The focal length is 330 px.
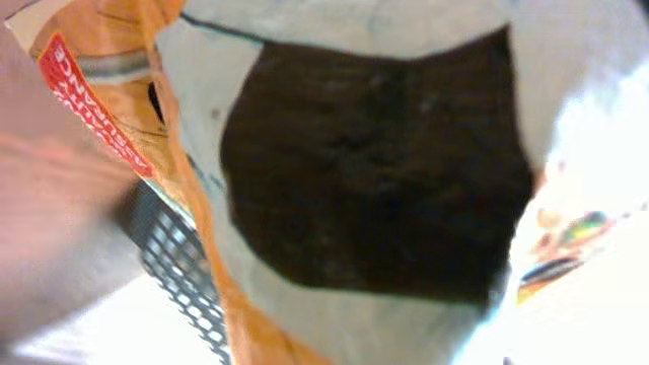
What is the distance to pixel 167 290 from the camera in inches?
17.24

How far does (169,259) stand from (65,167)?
0.560ft

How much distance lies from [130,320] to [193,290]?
1.137ft

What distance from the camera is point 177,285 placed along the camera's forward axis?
0.411m

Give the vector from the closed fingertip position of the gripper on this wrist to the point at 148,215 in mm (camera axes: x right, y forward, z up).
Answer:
(-201, 286, -5)

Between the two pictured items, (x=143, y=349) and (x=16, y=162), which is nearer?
(x=16, y=162)

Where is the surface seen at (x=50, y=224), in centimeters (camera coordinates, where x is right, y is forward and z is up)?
(-24.7, 29.7, -4.0)

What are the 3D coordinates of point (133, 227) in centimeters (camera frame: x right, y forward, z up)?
(-24.5, 42.6, -6.1)

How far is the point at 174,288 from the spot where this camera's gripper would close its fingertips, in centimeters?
39.0

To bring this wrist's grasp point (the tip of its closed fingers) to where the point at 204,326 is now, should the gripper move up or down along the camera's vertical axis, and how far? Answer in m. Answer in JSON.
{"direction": "down", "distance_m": 0.153}

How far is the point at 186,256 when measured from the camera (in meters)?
0.366

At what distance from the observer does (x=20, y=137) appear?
20.4 centimetres

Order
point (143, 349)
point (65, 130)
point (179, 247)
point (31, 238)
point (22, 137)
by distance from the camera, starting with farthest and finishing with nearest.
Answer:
1. point (143, 349)
2. point (179, 247)
3. point (31, 238)
4. point (65, 130)
5. point (22, 137)

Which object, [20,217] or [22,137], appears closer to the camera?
[22,137]

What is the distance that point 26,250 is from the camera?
0.976ft

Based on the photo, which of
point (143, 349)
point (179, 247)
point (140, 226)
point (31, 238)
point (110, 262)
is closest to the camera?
point (31, 238)

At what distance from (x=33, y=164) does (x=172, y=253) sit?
183mm

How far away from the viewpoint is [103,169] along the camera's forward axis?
30.0 cm

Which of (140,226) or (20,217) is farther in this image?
(140,226)

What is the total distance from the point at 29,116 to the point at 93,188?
0.408ft

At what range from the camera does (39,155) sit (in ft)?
0.744

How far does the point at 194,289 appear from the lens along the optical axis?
0.389m

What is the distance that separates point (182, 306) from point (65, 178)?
0.238 meters

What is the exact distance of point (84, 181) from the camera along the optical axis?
0.950 feet

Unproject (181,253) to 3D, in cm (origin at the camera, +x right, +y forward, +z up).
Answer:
(-15.9, 37.1, -8.2)

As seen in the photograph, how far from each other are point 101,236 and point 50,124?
231mm
